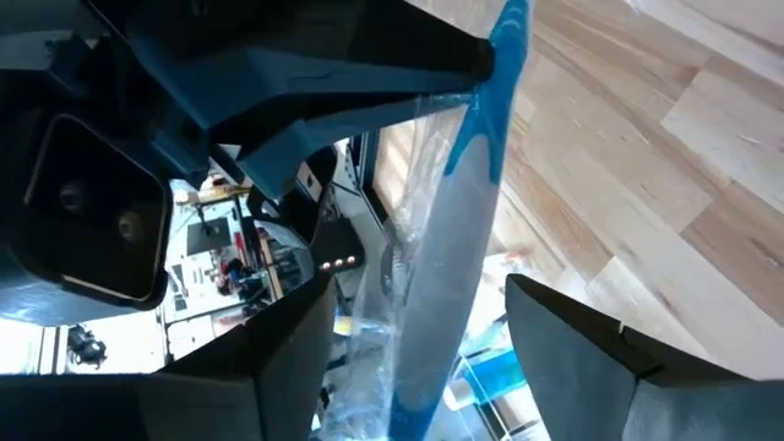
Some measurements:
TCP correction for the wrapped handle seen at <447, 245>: 0 cm to the right and 2 cm up
